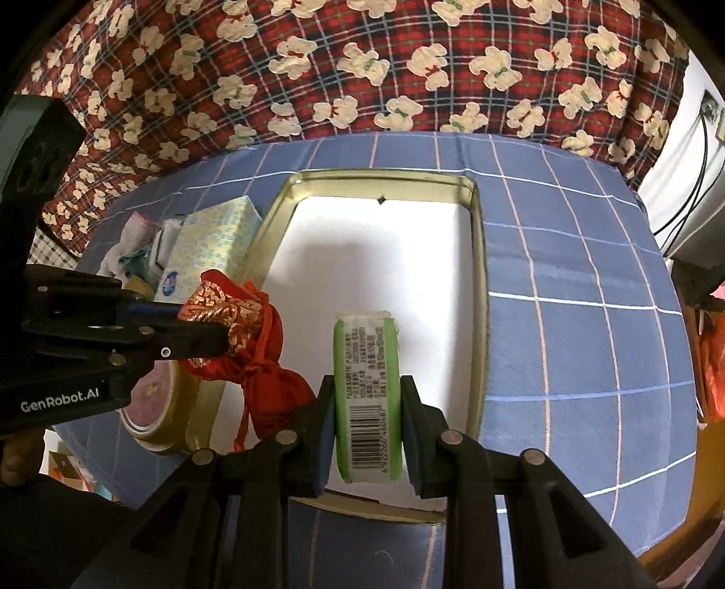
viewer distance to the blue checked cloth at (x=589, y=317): 0.210 m
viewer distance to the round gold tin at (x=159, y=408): 0.170 m
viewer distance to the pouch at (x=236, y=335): 0.131 m
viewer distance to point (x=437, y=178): 0.251 m
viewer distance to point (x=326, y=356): 0.221 m
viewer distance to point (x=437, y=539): 0.154 m
